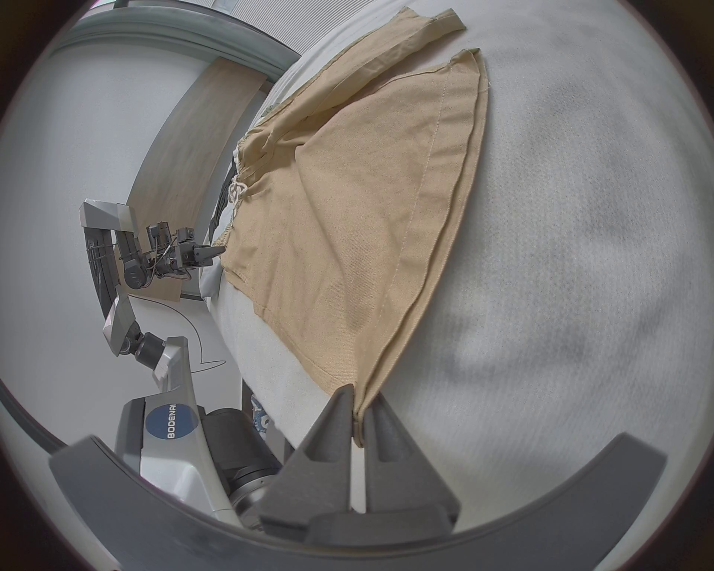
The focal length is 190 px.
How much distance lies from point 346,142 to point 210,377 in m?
1.328

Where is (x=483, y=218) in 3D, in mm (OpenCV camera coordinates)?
(52, -28, 67)

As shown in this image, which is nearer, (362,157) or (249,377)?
(362,157)

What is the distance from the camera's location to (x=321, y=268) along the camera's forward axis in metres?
0.134

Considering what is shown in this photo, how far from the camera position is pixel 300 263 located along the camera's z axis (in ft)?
0.513

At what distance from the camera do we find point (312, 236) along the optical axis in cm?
14.7

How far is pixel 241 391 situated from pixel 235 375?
0.129m

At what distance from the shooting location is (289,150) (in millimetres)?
196

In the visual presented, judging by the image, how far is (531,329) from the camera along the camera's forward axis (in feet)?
0.171

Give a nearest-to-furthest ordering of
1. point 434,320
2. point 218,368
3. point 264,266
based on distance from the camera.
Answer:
point 434,320 → point 264,266 → point 218,368

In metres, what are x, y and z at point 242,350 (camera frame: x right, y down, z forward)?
(-0.164, 0.093, 0.245)

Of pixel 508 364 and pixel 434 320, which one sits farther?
pixel 434 320

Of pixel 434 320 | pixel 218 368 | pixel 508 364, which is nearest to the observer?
pixel 508 364

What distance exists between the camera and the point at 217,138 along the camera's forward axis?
735 millimetres

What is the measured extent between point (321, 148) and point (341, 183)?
0.049 metres

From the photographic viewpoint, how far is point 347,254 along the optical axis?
0.354 ft

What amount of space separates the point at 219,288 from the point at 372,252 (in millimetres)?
481

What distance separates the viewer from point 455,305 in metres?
0.073

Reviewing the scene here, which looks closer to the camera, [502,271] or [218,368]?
[502,271]

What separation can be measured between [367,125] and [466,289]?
0.126 metres

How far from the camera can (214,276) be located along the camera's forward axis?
422mm

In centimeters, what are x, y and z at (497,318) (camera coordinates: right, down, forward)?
(5.3, 1.2, 6.2)

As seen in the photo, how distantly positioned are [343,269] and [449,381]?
79mm
